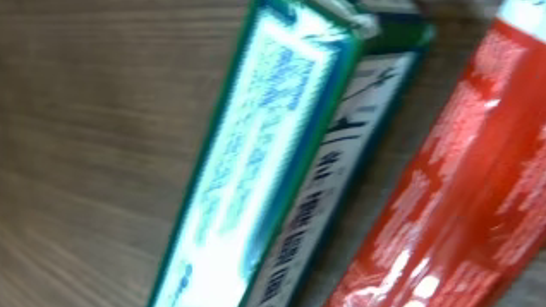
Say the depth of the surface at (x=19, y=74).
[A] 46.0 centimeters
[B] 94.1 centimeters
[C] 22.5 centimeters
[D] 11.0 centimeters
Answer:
[C]
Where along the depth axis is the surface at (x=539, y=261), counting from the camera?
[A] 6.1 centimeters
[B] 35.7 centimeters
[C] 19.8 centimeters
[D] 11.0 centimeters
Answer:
[D]
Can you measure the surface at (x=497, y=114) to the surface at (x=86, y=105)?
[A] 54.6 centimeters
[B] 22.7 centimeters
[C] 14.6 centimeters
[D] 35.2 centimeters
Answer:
[C]
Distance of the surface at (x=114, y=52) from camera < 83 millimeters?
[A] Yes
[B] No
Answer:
[B]
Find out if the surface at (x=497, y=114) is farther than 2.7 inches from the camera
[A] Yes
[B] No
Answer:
[A]
